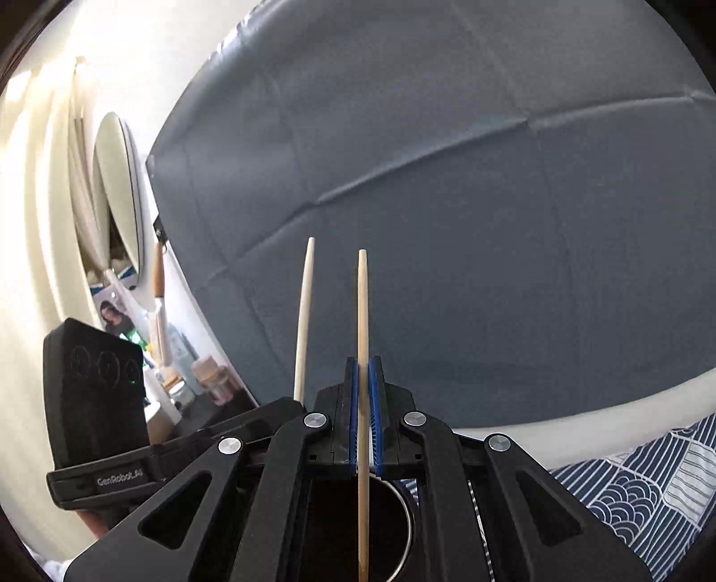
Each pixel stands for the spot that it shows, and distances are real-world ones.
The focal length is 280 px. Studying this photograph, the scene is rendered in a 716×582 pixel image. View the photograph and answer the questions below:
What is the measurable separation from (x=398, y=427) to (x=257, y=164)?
0.306 m

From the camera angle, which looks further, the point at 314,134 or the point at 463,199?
the point at 314,134

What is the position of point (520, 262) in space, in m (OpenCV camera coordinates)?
(0.135, -0.030, 0.199)

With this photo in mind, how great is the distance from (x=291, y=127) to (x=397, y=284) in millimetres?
196

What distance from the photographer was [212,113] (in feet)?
0.906

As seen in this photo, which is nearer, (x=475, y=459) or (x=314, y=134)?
(x=475, y=459)

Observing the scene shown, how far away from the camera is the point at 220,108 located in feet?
0.876

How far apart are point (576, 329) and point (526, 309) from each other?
58mm

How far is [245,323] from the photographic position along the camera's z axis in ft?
1.386

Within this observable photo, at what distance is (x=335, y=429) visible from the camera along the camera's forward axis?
7.9cm

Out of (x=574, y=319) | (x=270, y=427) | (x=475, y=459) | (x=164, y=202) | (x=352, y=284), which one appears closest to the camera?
(x=475, y=459)

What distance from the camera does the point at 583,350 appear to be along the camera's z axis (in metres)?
0.196

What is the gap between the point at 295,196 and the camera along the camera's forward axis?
0.893 ft

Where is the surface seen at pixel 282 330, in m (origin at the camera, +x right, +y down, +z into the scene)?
(-0.106, 0.045, 0.379)

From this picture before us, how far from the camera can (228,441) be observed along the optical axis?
67 mm

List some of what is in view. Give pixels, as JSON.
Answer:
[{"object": "dark round cup", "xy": [394, 537]}]

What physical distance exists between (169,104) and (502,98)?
508mm

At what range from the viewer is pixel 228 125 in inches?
10.76
